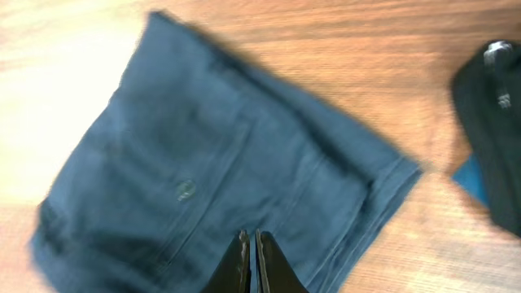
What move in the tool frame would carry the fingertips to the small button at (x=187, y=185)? Left: 59 millimetres; down: 50 millimetres; forward: 113 millimetres
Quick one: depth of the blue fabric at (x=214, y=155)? Approx. 215 millimetres
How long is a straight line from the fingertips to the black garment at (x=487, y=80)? Approx. 171 millimetres
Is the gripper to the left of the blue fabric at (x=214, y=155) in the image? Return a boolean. False
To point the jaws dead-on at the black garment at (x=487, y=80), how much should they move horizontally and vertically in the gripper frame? Right: 139 millimetres; up: 41 millimetres
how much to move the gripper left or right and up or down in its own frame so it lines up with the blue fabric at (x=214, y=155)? Left: 36 millimetres; down: 25 millimetres
